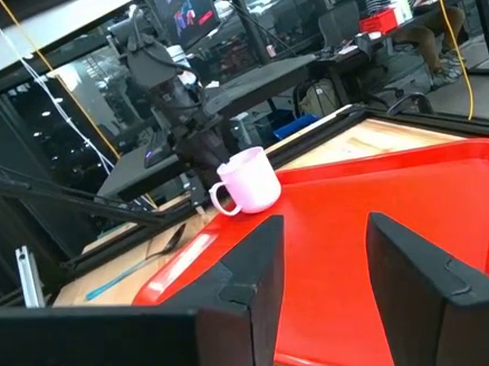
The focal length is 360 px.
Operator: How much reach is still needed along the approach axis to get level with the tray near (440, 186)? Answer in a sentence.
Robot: That'd be 0.316 m.
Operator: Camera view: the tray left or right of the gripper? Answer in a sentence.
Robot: For the tray, it's right.
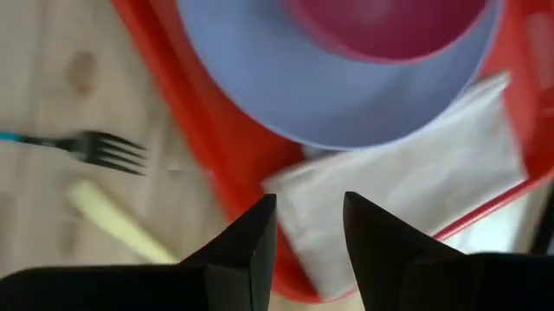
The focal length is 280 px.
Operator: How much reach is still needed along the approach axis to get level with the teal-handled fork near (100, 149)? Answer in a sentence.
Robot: That'd be 0.106 m.
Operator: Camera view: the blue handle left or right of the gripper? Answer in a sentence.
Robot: For the blue handle, it's left.
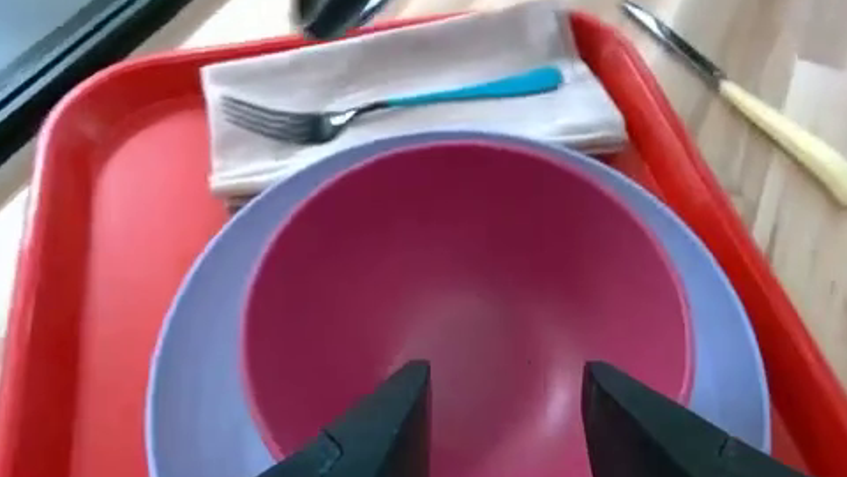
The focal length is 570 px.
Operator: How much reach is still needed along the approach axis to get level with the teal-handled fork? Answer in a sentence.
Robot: That'd be 0.253 m.
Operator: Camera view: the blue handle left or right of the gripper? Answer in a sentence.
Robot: For the blue handle, it's right.
